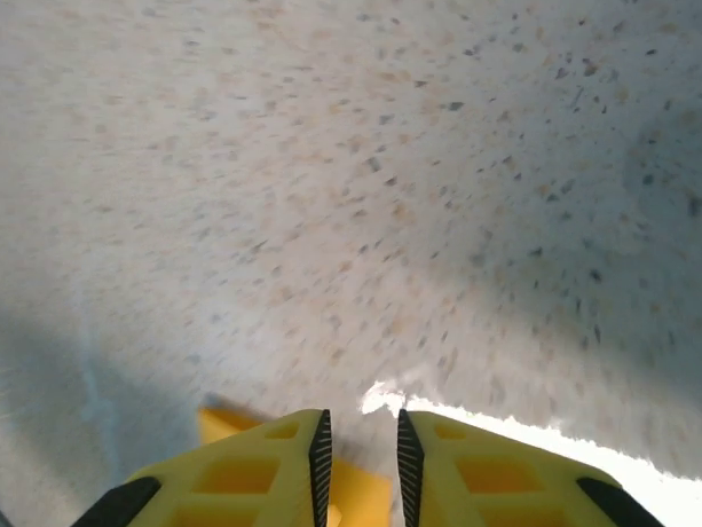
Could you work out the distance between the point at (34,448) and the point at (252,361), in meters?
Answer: 0.286 m
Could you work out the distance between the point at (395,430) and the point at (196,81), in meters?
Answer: 0.143 m
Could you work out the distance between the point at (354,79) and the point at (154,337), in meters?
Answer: 0.157 m
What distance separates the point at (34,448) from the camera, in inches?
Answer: 13.6 in
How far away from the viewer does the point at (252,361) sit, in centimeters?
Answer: 17.6 cm
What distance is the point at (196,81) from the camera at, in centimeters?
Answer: 16.8 cm
